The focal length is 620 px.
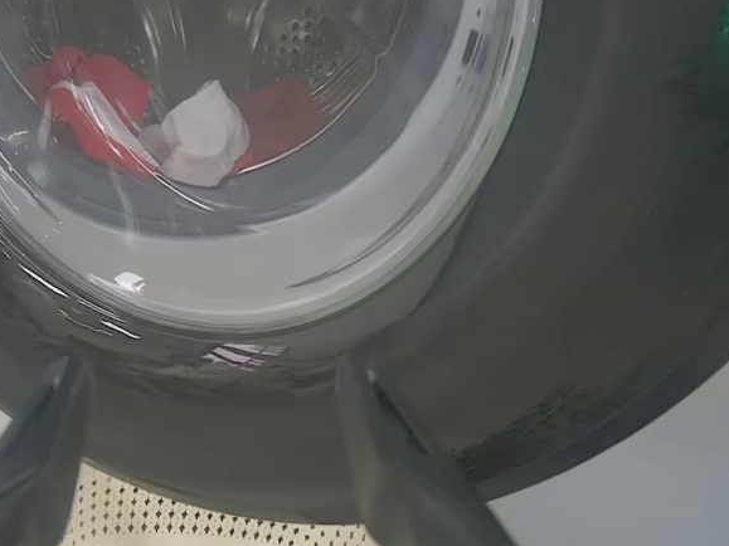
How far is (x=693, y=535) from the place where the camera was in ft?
2.590

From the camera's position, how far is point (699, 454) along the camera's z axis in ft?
3.045

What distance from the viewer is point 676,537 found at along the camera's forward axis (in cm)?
77.6

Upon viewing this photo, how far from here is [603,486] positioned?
0.808 meters

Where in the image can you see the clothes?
(95,105)

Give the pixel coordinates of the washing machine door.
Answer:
(667,147)

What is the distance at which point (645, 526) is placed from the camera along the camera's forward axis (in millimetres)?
775
